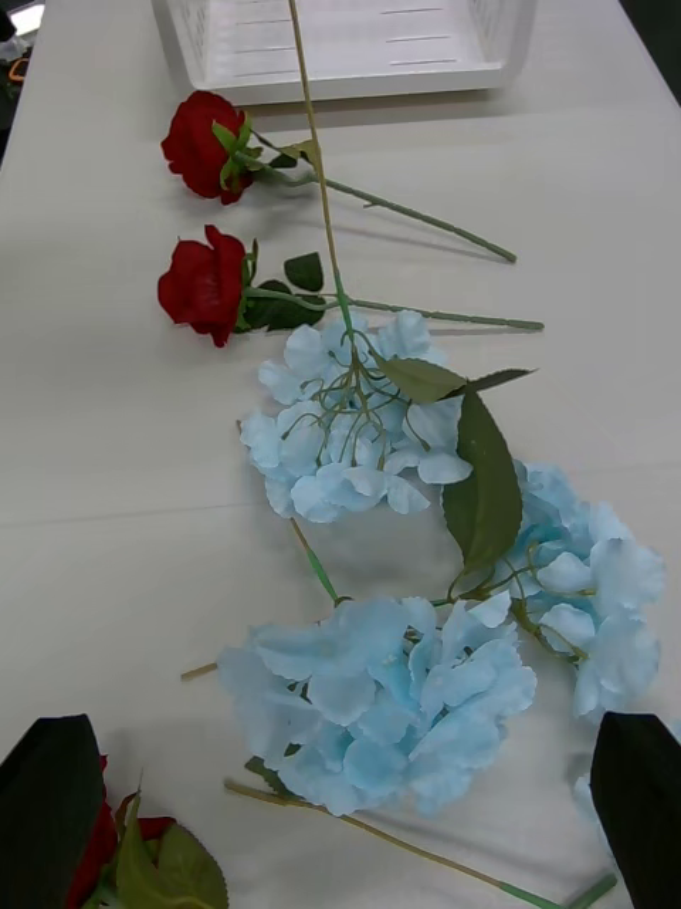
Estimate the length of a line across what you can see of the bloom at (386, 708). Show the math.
True size ≈ 13.8 cm
Edge pixels: (252, 748), (524, 667)
Size in pixels = sqrt((524 - 252)^2 + (748 - 667)^2) = 284 px
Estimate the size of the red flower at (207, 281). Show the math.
True size ≈ 7.5 cm
Edge pixels: (187, 323), (230, 236)
Size in pixels = sqrt((230 - 187)^2 + (323 - 236)^2) = 97 px
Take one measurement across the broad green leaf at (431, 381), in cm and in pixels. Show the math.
True size ≈ 4.7 cm
Edge pixels: (388, 378), (465, 385)
Size in pixels = sqrt((465 - 388)^2 + (385 - 378)^2) = 77 px
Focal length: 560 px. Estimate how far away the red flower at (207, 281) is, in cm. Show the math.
Distance = focal length * true size / size in pixels = 560 * 7.5 / 97 = 43.3 cm
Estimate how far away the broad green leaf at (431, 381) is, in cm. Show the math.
Distance = focal length * true size / size in pixels = 560 * 4.7 / 77 = 34.2 cm
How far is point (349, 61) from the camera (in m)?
0.627
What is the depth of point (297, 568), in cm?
38.2
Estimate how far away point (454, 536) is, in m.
0.369
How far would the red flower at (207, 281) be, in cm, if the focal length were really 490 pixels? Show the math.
Distance = focal length * true size / size in pixels = 490 * 7.5 / 97 = 37.9 cm
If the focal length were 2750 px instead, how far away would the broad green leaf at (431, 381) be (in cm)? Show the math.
Distance = focal length * true size / size in pixels = 2750 * 4.7 / 77 = 167.9 cm
